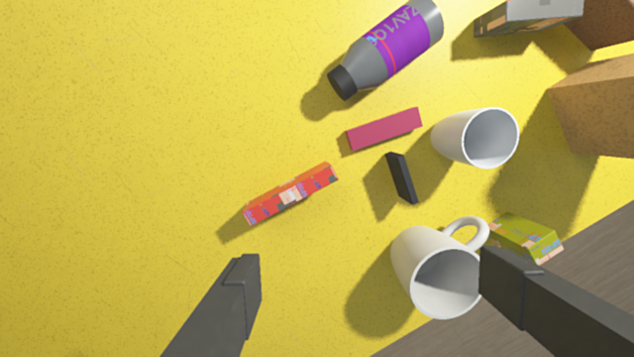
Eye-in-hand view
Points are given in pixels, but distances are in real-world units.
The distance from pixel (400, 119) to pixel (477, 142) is 8.4 centimetres.
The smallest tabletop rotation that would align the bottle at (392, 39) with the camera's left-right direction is 36 deg.
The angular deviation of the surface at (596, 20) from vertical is 0 deg.
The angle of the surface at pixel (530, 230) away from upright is 0 deg.
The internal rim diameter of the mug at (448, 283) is 6.9 centimetres.
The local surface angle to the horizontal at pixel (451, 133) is 88 deg.
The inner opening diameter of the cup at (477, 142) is 4.9 centimetres.
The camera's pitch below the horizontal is 78 deg.
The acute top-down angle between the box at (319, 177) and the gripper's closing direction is 26 deg.
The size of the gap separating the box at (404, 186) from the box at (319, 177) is 5.9 centimetres.
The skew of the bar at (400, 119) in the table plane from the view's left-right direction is 19 deg.
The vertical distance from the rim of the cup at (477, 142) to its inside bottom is 6.1 centimetres.
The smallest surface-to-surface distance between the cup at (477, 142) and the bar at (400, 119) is 1.4 centimetres.
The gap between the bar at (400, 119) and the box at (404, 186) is 1.6 centimetres.
